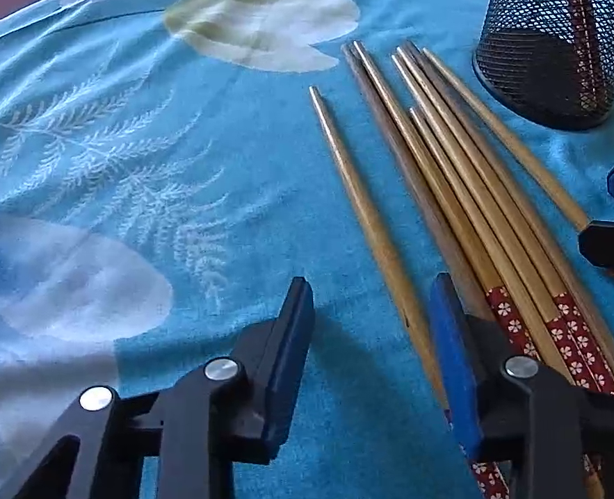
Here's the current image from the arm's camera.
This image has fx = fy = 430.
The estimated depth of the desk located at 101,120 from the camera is 18 cm.
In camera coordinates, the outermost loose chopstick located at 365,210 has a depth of 15 cm.
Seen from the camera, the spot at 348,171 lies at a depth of 16 cm.
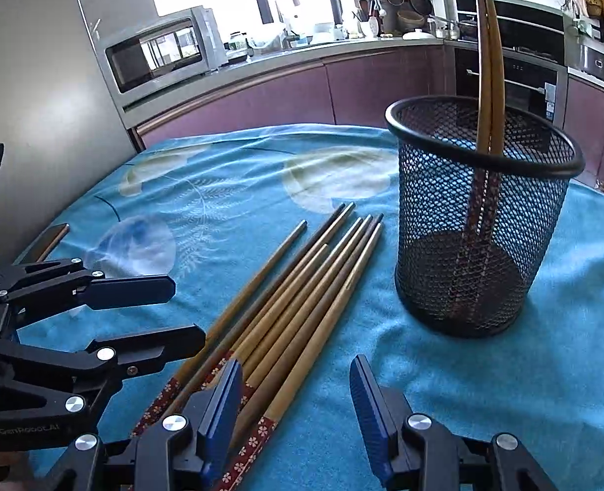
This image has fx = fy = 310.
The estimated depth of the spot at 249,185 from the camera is 30 cm.
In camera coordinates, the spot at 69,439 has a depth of 6 cm.
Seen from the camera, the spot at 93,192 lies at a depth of 43 cm.
